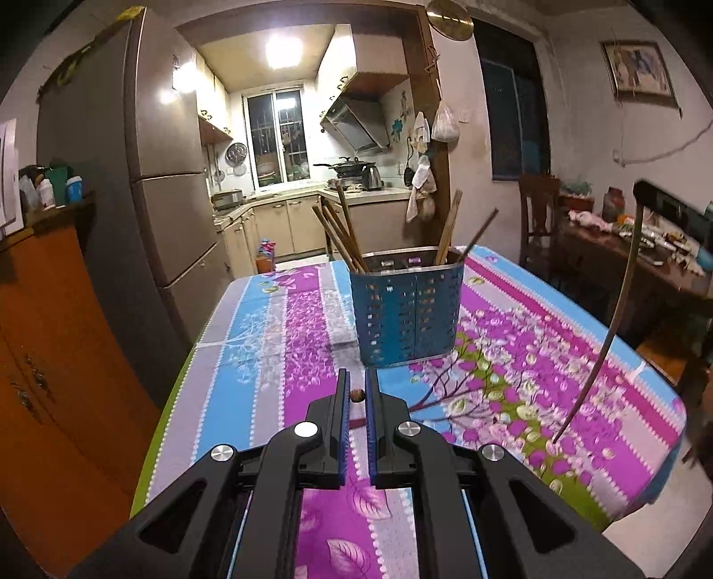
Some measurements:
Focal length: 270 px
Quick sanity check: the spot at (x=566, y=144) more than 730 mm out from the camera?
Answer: Yes
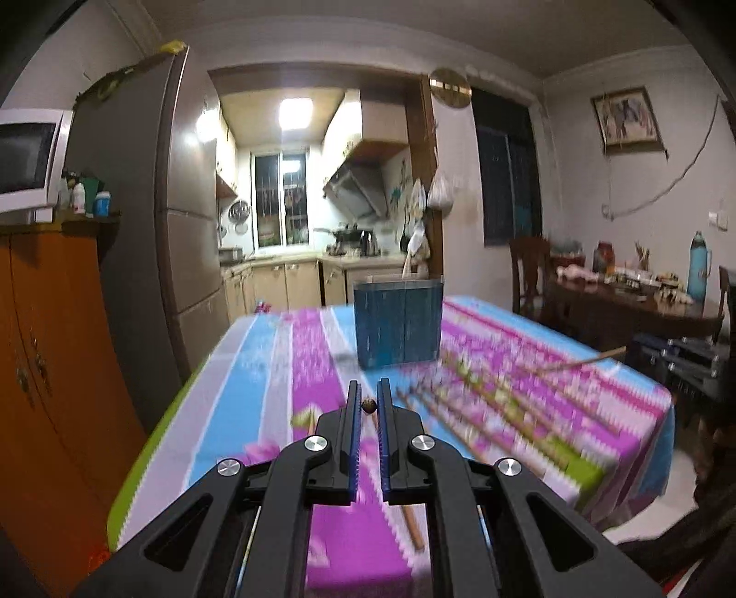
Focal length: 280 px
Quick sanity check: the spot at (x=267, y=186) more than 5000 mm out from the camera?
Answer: No
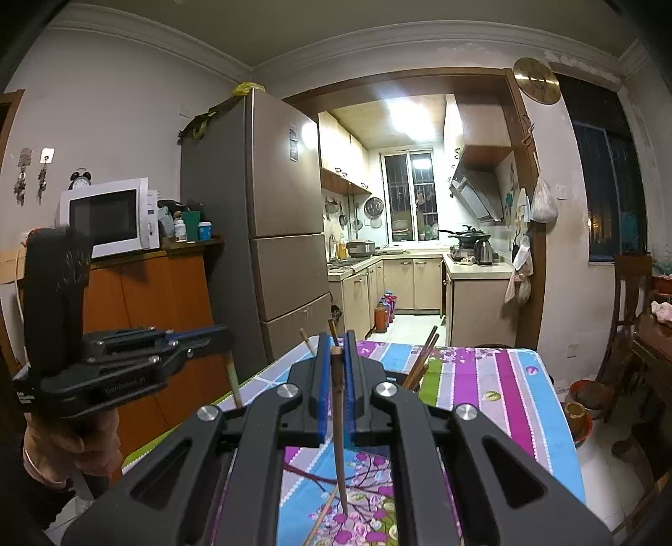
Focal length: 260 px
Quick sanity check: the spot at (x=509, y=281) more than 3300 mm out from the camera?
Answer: No
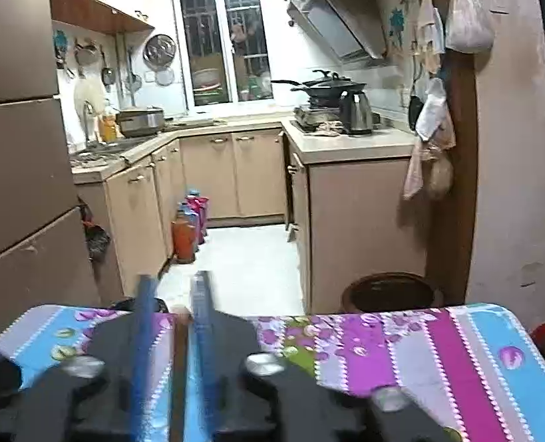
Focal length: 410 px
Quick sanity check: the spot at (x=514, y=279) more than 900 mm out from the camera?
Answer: Yes
